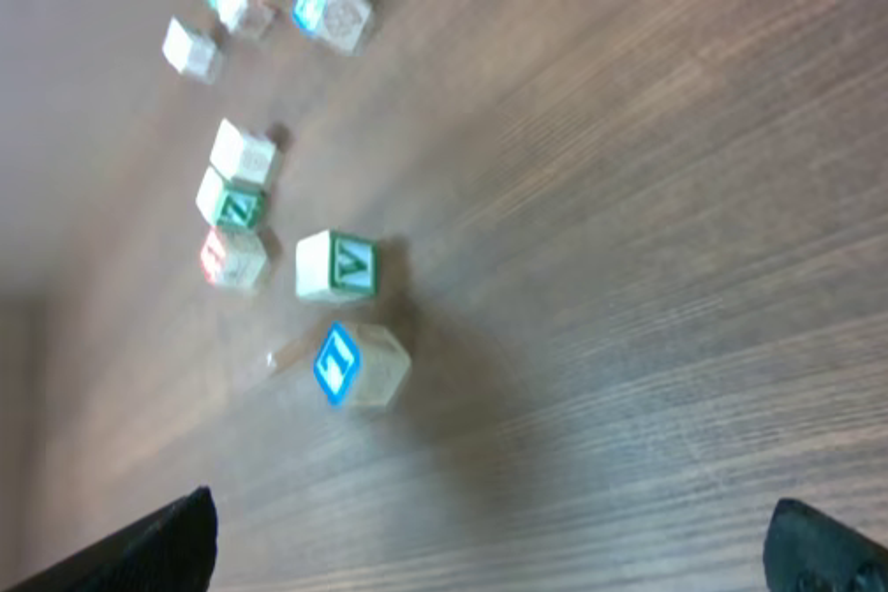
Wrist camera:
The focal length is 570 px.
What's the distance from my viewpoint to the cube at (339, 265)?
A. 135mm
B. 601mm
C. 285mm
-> C
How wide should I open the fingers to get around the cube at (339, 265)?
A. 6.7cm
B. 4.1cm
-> B
